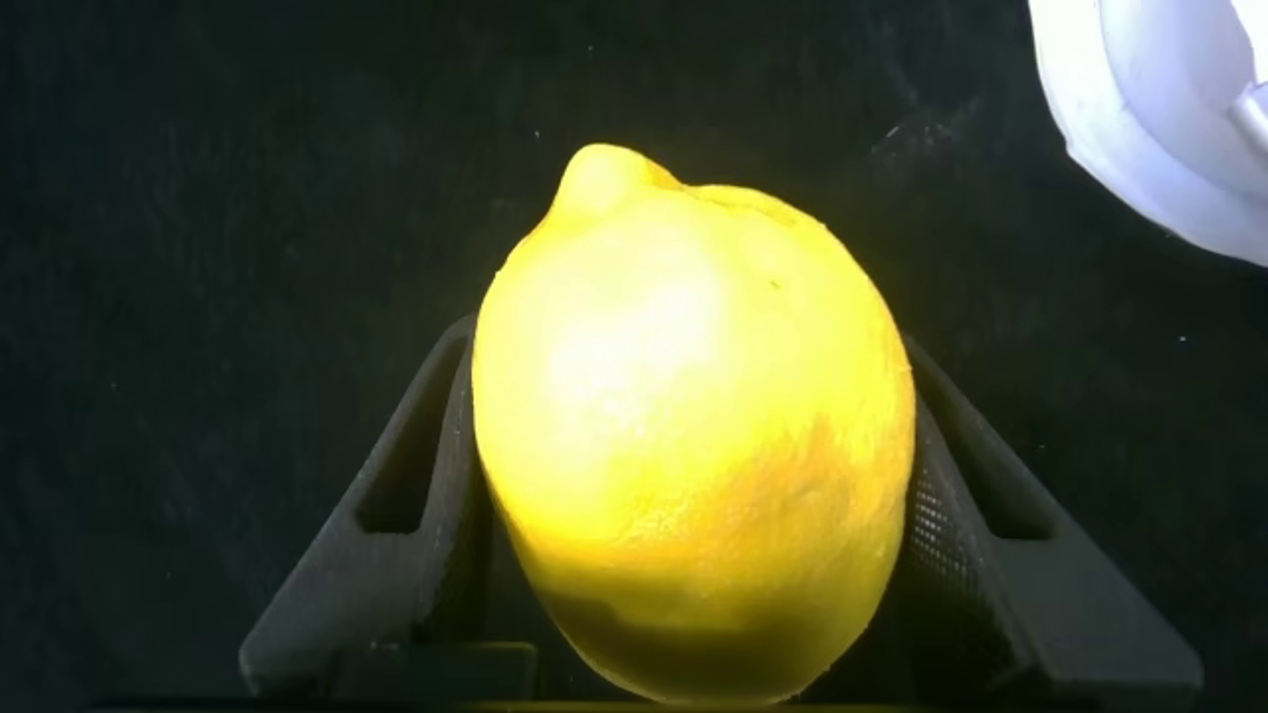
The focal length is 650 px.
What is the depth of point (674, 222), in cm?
8.3
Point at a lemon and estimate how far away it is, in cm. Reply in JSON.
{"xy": [694, 373], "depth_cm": 7.6}
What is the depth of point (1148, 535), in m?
0.121
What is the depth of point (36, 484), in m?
0.145
